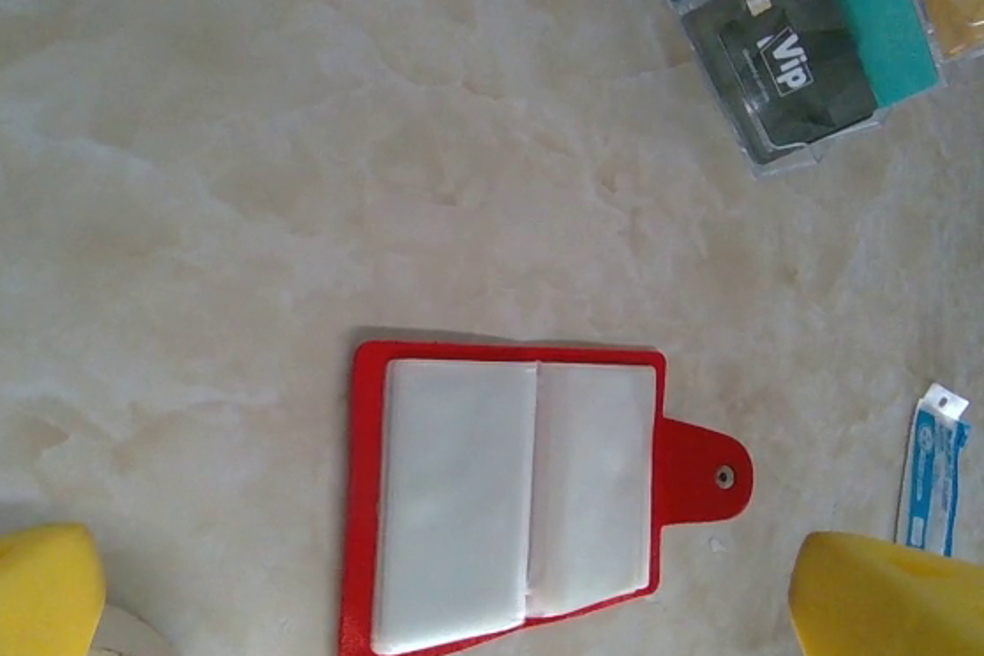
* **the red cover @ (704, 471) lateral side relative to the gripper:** right
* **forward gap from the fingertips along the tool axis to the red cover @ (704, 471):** 16.7 cm
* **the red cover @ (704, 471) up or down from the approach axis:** down
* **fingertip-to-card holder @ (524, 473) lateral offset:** 2.9 cm right
